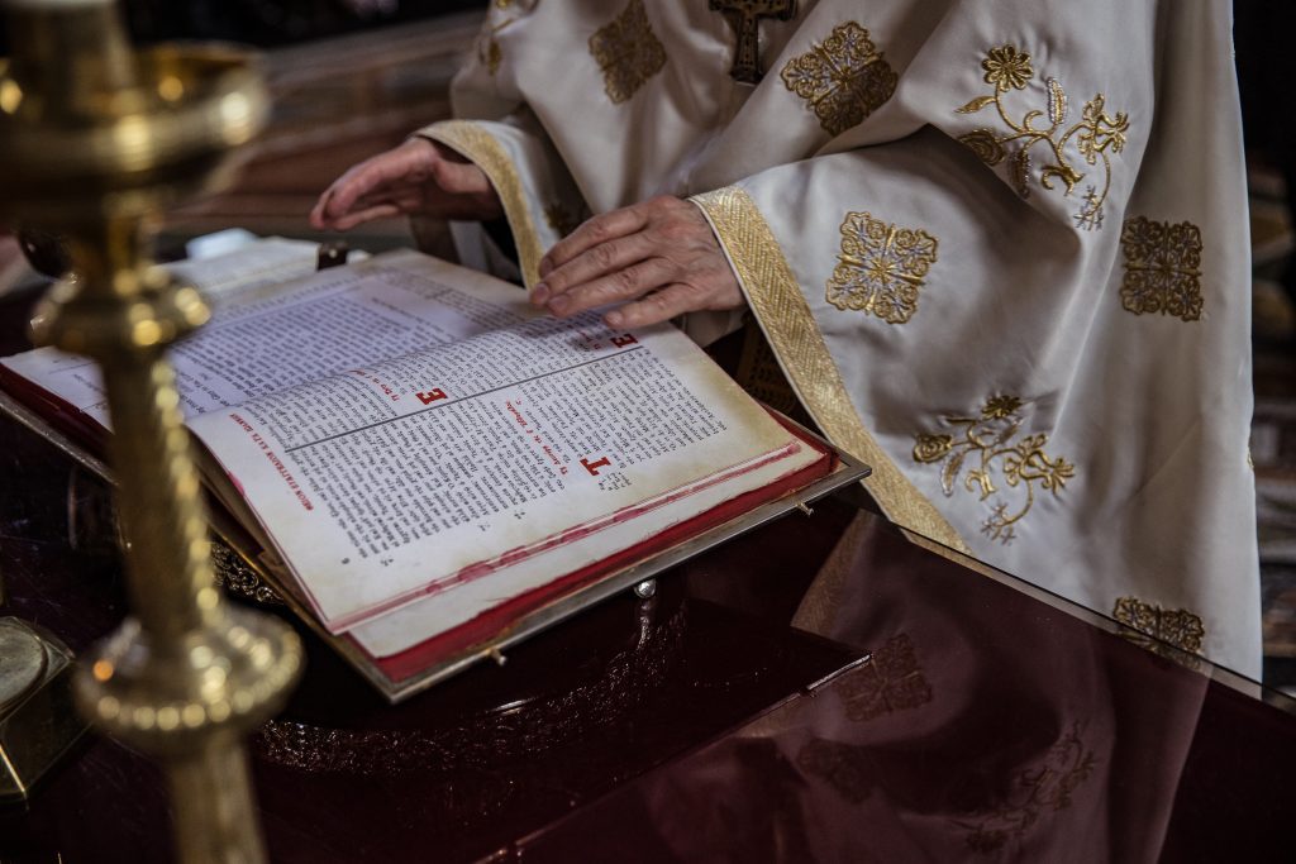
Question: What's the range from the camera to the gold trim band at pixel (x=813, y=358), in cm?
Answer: About 113.6cm.

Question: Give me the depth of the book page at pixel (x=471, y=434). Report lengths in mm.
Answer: About 929mm.

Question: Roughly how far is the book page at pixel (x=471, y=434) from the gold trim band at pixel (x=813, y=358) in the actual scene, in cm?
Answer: About 28.0cm.

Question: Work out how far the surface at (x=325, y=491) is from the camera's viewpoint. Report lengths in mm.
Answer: About 883mm.

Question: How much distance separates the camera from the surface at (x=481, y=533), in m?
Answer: About 0.884m.

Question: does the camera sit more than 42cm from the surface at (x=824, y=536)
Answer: Yes.

